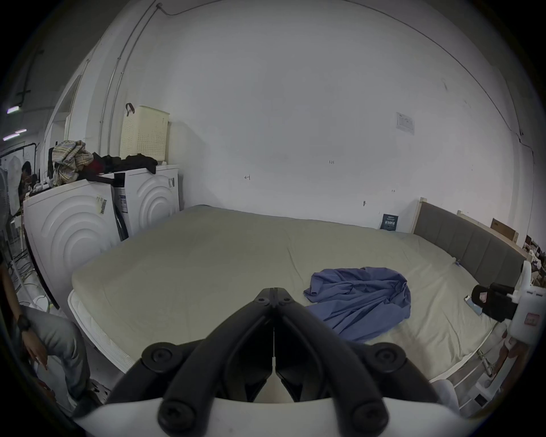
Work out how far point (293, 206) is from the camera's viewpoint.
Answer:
I'd say 128.0cm.
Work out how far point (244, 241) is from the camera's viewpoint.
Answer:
I'd say 76.3cm.
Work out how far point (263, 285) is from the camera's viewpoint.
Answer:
I'd say 49.6cm.
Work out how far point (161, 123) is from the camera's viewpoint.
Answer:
I'd say 100.9cm.
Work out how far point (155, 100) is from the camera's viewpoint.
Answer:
I'd say 108.6cm.
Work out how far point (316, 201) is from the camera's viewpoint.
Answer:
I'd say 124.7cm.
